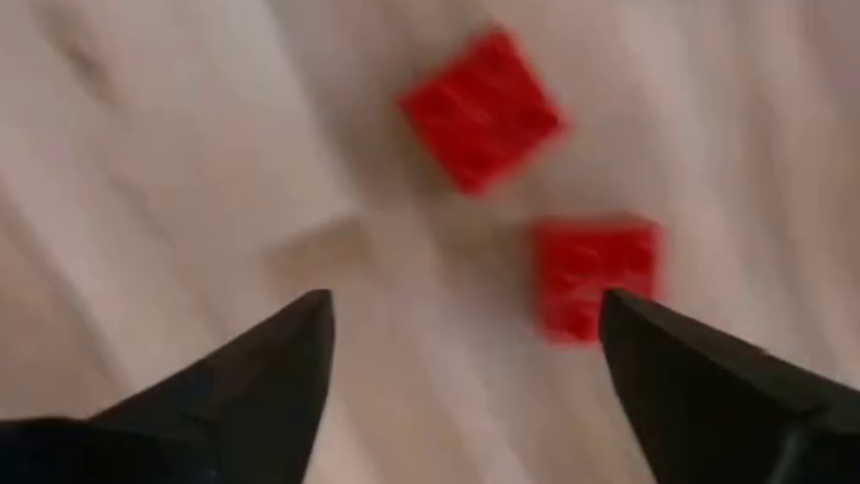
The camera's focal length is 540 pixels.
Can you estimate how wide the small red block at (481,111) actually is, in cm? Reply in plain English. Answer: From the image, the width of the small red block at (481,111) is estimated at 3.1 cm.
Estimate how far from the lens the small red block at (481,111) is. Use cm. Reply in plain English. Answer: The camera is separated from the small red block at (481,111) by 12.9 cm.
